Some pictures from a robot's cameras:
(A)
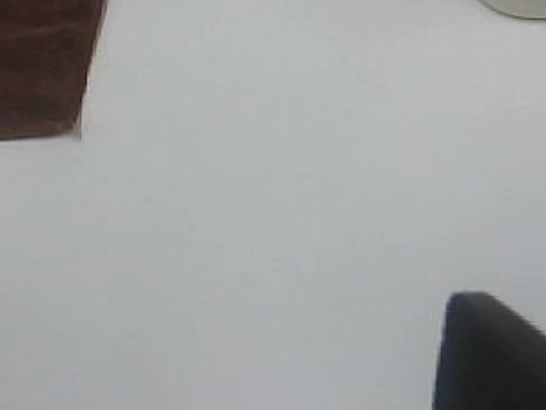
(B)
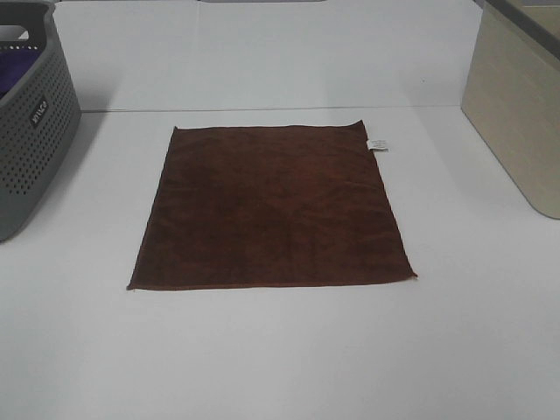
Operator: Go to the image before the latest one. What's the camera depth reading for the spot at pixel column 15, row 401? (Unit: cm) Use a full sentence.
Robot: The range from the camera to the spot at pixel column 15, row 401 is 35.2 cm.
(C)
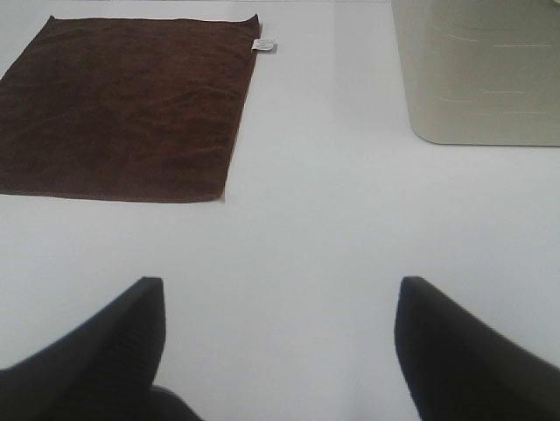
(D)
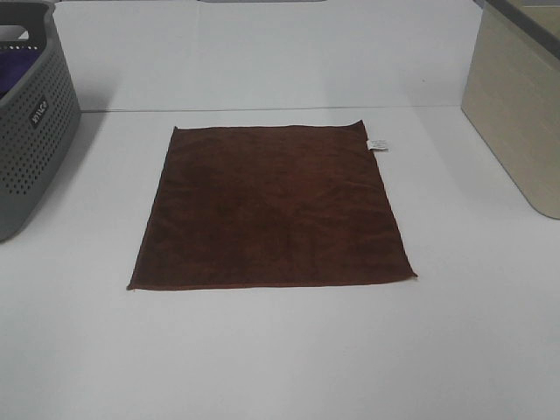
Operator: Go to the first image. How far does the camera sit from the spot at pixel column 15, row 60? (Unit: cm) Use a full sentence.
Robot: From the lens, the spot at pixel column 15, row 60 is about 44.7 cm away.
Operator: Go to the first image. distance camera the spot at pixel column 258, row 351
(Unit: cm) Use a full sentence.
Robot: The spot at pixel column 258, row 351 sits 36.7 cm from the camera.
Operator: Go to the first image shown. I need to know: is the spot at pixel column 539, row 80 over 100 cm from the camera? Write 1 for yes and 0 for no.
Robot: 0
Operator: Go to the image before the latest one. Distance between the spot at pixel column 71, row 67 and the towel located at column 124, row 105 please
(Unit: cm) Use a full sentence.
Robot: In the real scene, the spot at pixel column 71, row 67 and the towel located at column 124, row 105 are separated by 11.4 cm, point to point.
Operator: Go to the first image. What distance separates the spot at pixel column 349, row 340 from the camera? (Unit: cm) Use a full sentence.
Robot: Seen from the camera, the spot at pixel column 349, row 340 lies at a depth of 37.1 cm.
